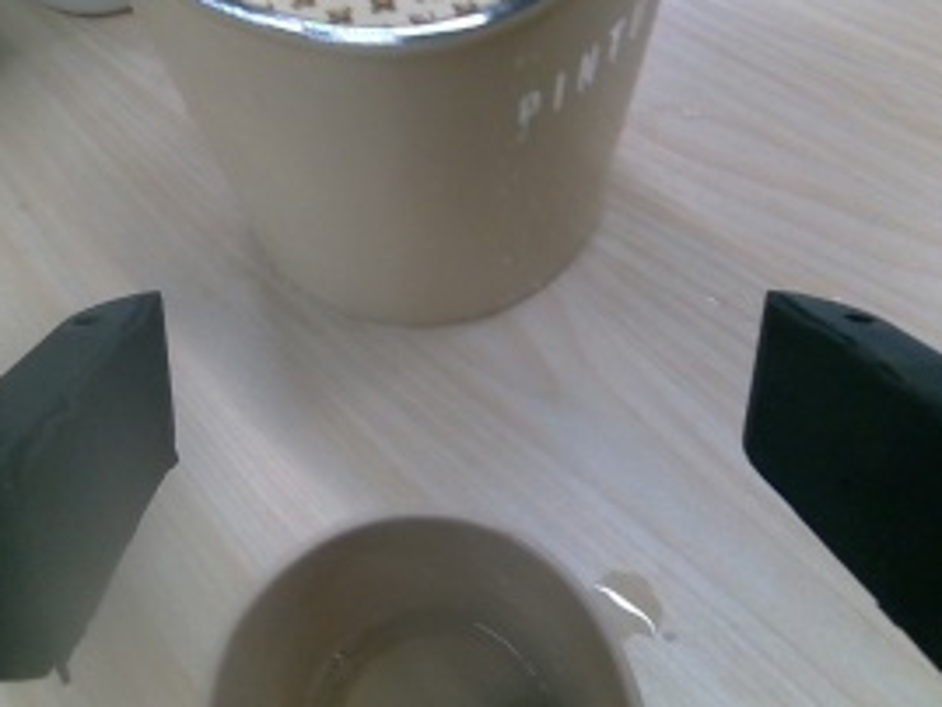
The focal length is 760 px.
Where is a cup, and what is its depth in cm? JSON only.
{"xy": [421, 610], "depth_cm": 18.7}
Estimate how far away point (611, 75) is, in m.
0.192
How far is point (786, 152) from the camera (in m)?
0.280
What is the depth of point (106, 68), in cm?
35.0
